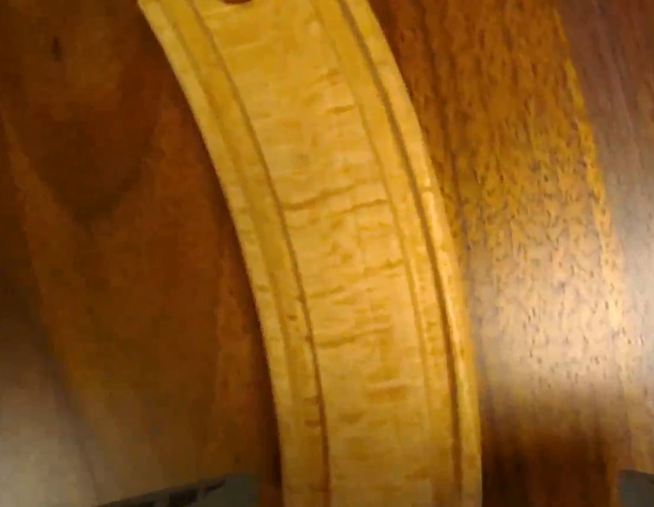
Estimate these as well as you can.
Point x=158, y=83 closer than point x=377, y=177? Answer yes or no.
No.
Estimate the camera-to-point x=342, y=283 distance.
10.9 cm.
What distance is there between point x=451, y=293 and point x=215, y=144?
5.3 cm.
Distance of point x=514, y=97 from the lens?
11.8 cm.
